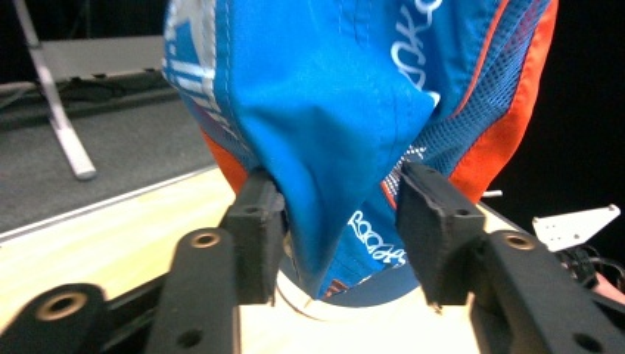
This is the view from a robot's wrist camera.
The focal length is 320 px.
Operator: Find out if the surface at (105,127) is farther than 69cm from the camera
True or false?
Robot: true
